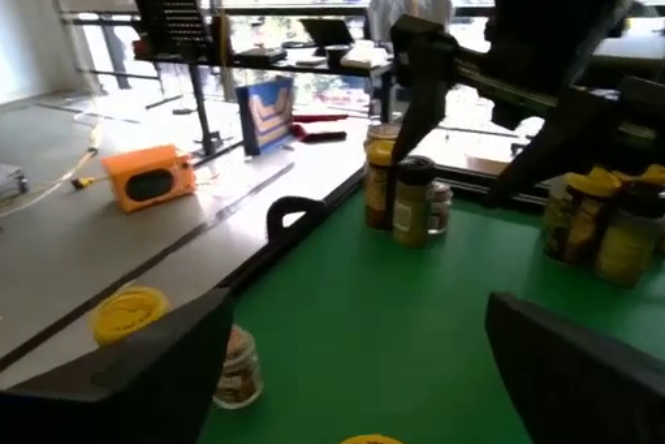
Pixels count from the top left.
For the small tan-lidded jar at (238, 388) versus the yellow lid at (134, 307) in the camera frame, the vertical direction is down.
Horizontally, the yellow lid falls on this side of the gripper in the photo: left
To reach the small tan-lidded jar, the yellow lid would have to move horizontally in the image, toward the right.
